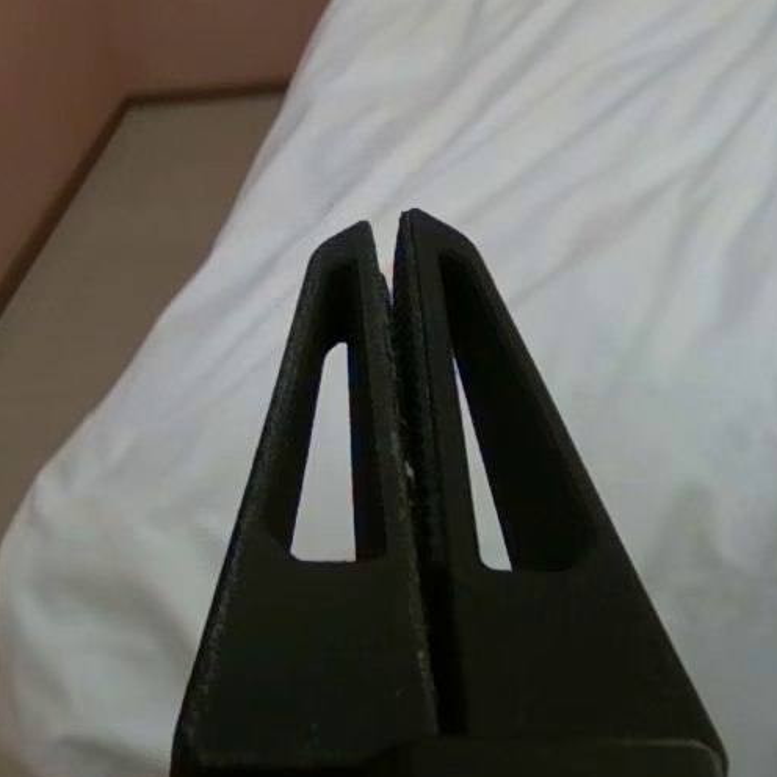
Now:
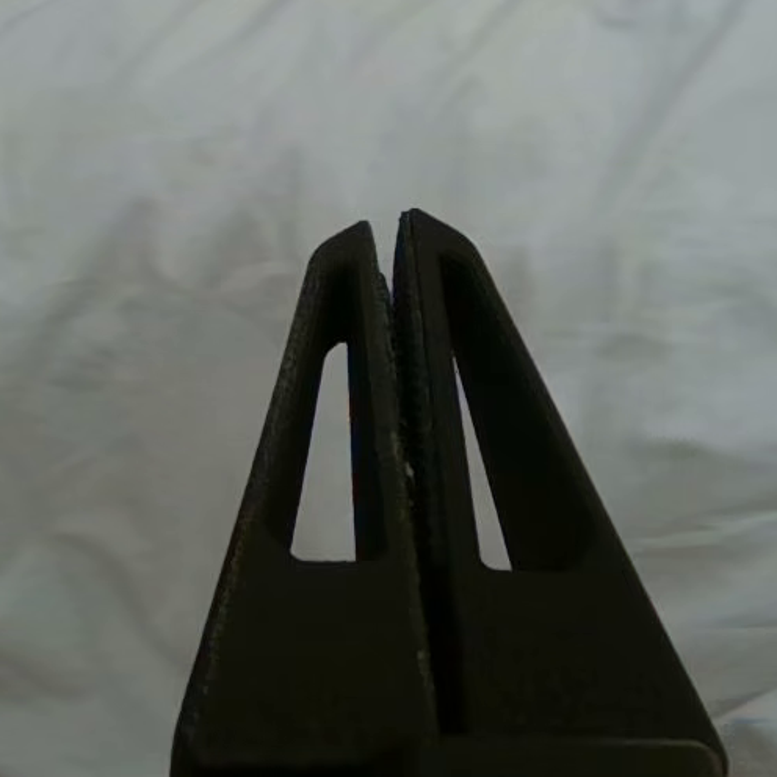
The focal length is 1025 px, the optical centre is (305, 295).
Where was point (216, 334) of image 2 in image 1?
[774, 615]
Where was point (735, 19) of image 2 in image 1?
out of view
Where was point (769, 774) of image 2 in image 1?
out of view
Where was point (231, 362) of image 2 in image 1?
out of view
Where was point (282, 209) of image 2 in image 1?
out of view
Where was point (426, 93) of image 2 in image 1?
out of view
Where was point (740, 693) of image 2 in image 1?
out of view
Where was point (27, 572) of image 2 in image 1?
out of view
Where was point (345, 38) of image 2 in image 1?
out of view
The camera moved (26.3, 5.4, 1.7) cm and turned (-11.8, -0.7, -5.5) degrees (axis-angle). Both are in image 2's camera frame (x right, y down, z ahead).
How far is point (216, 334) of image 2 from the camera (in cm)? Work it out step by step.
In image 1: (774, 615)
Lens distortion: small
Corrected for the turn = (774, 615) rotated by (11.8, 0.7, 5.5) degrees = (746, 437)
Disparity in x = 746 - 216 = 530 px
Pixels from centre = 746 - 305 = 441 px
Depth = (focal length * move right - pixels from centre * move ahead) / disparity = (1025 * 26.3 - 441 * 1.7) / 530 = (26957.5 - 749.7) / 530 = 26207.8 / 530 = 49.4 cm
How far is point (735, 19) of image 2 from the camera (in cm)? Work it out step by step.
In image 1: out of view, so can't triangulate
Estimated depth ~ 48.1 cm
